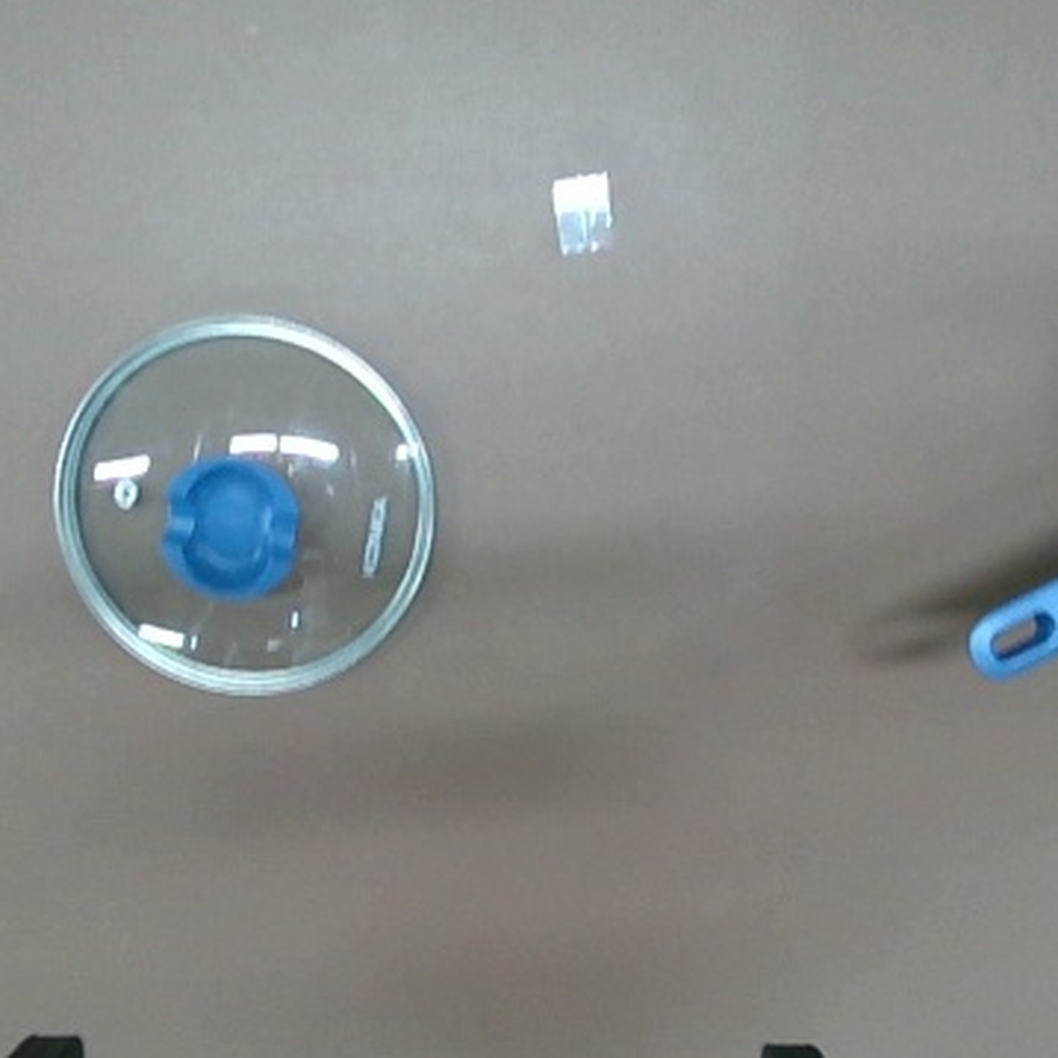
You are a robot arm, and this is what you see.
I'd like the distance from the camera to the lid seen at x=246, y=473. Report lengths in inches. 19.1 inches
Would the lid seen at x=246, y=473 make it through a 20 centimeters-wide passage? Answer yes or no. yes
